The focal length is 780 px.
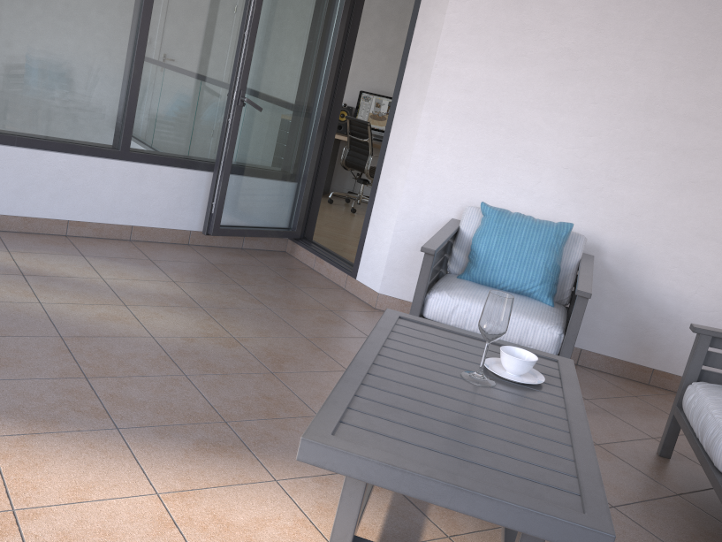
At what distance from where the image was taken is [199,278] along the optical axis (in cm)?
449

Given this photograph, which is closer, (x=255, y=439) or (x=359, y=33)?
(x=255, y=439)

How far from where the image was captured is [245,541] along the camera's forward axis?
217 centimetres

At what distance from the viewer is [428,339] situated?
2.76 meters

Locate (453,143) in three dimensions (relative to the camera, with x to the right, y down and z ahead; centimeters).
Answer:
(52, -72, 444)

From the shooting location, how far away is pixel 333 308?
14.9 ft

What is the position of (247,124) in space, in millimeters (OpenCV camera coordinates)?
(-719, -925, 4897)

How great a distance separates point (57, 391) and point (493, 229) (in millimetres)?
2293

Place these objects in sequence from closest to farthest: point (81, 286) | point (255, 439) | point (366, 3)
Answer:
point (255, 439)
point (81, 286)
point (366, 3)

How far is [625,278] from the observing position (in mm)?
4405

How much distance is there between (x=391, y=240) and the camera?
15.1 ft

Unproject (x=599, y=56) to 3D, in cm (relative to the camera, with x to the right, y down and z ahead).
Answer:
(127, -115, 421)

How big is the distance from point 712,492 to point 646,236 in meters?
1.54

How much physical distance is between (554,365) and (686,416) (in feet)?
2.88

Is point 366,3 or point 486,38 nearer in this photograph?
point 486,38

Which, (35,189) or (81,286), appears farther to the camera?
(35,189)

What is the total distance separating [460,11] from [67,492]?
10.7 feet

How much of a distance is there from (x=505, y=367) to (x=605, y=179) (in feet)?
6.94

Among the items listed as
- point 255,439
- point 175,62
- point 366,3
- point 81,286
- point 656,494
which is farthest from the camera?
point 366,3

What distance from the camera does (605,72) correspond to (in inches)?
166

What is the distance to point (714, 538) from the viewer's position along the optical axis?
9.39ft

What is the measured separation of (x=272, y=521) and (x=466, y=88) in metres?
2.84

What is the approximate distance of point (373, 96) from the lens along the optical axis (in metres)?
9.13
